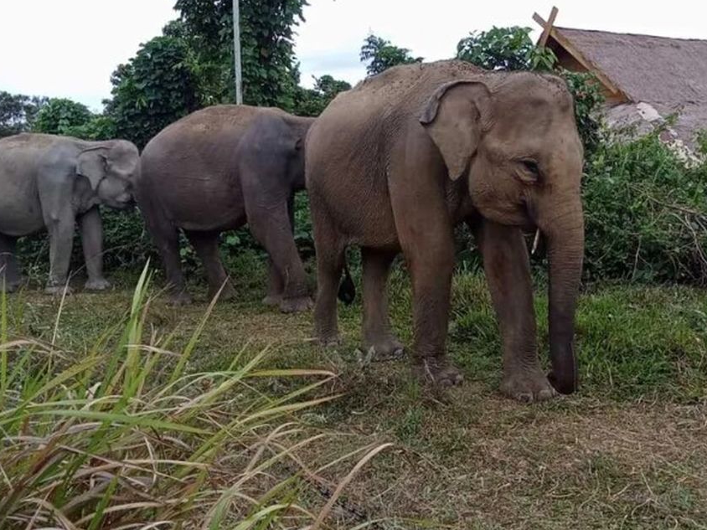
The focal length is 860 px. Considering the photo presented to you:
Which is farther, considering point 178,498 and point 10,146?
point 10,146

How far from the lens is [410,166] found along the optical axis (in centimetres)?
445

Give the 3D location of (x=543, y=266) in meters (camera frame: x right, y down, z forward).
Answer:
(1.60, 0.01, 7.19)

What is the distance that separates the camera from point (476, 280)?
6.29m

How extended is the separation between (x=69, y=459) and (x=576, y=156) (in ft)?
9.38

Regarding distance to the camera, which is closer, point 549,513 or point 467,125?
point 549,513

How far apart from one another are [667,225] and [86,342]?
14.7 ft

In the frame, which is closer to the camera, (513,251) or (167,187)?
(513,251)

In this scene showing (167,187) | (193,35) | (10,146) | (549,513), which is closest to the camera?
(549,513)

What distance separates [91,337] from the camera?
5271mm

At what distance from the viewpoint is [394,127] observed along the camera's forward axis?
15.4 feet

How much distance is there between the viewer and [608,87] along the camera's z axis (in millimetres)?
12282

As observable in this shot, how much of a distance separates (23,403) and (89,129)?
34.1 ft

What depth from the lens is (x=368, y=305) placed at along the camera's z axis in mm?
5523

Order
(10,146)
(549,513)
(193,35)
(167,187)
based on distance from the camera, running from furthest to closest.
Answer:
(193,35), (10,146), (167,187), (549,513)

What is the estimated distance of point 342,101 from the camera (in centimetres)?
535

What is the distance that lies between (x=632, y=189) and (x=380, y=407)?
12.7ft

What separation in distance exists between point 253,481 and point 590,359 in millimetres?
2354

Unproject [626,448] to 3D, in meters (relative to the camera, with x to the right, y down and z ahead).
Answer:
(1.19, 0.80, 3.70)

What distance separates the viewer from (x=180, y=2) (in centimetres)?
1141

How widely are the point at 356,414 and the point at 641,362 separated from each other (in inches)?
64.1

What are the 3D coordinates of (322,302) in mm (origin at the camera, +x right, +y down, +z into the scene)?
(-200, 249, 5687)

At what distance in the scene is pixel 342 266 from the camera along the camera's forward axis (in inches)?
223
